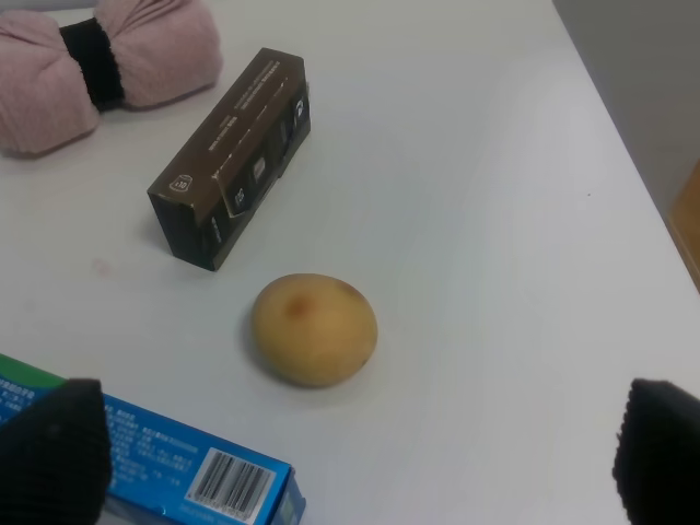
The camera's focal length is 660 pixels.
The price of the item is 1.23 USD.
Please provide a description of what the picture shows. The picture shows a white surface holding a rounded yellowish-brown object, a dark brown box, a blue box with a barcode, and a pink bundle of fabric secured by a black band, with black gripper tips visible at the edges.
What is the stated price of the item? The stated price of the item is 1.23 USD.
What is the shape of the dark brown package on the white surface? A long rectangular box
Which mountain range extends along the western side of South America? The Andes
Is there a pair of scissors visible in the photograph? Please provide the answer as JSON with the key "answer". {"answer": "no"}
Estimate, in the real 3D scene, the distance from point x=609, y=391 to the counter at pixel x=492, y=219. 5.6 in
